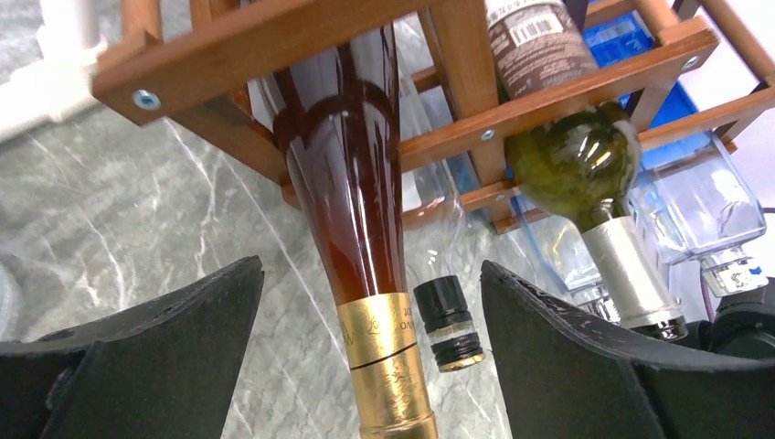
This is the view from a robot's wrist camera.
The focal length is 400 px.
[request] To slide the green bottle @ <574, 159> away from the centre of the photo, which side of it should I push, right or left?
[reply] Left
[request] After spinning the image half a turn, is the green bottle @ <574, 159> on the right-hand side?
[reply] No
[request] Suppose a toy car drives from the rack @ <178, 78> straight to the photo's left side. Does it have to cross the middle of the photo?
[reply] No
